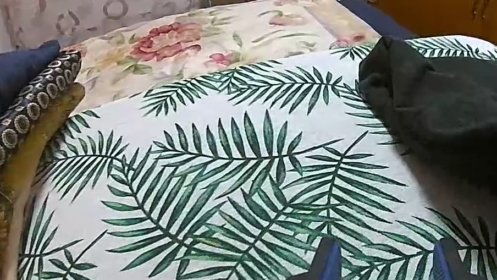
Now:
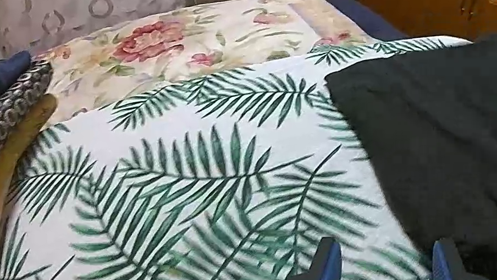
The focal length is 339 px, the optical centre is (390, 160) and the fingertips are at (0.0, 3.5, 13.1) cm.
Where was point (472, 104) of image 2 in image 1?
[492, 96]
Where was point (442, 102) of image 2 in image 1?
[464, 92]
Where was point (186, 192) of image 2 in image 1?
[221, 171]
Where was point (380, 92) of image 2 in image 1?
[405, 83]
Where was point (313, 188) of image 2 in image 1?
[343, 168]
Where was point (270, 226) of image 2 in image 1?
[303, 201]
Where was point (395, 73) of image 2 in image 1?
[418, 66]
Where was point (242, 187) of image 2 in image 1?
[276, 167]
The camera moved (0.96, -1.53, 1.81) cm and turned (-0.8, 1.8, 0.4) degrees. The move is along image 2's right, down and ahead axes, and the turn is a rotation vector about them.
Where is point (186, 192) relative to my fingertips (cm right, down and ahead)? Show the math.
In image 1: (221, 171)
Lens distortion: too large to triangulate
Estimated depth ≈ 18.8 cm
Right of the camera ≈ -13.0 cm
Down from the camera ≈ 2.1 cm
From the fingertips = (right, down, depth) - fingertips = (-13.0, 2.1, 18.8) - (0.0, 3.5, 13.1) = (-13.0, -1.4, 5.7) cm
Between the fingers? no
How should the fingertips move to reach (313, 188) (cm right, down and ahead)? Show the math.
In image 1: (343, 168)
Lens distortion: small
Without the rotation = (343, 168) rotated by (0.8, -1.8, -0.4) degrees = (332, 164)
Disparity in y = 164 - 188 = -24 px
Pixels from centre = 164 - 160 = 4 px
Depth = (focal length · move down - pixels from centre · move ahead) / disparity = (339 · (-1.53) - 4 · 1.81) / (-24) = (-518.67 - 7.24) / (-24) = -525.91 / (-24) = 21.9 cm
Right of the camera = (x - centre x) · depth / focal length = (313 - 390) · 21.9 / 339 = -5.0 cm
Down from the camera = (y - centre y) · depth / focal length = (188 - 160) · 21.9 / 339 = 1.8 cm
From the fingertips = (right, down, depth) - fingertips = (-5.0, 1.8, 21.9) - (0.0, 3.5, 13.1) = (-5.0, -1.7, 8.8) cm
Between the fingers? no
